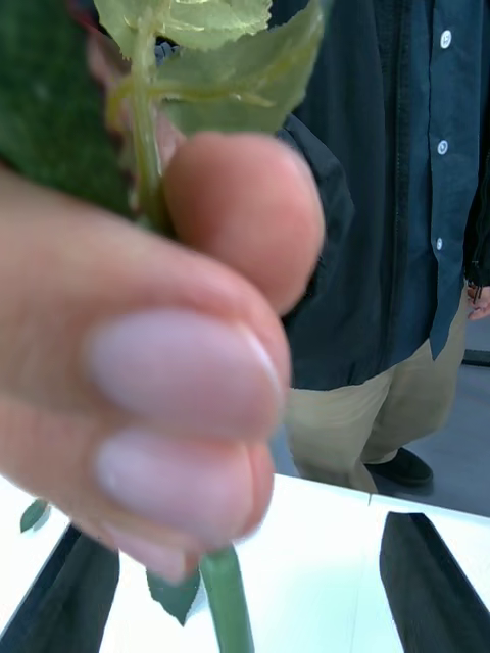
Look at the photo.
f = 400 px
* **the surface at (297, 402) camera depth:** 61.8 cm.
* **the surface at (316, 638) to the surface at (297, 402) straight line:** 30.6 cm.
* **depth at the surface at (156, 590):** 42.0 cm.
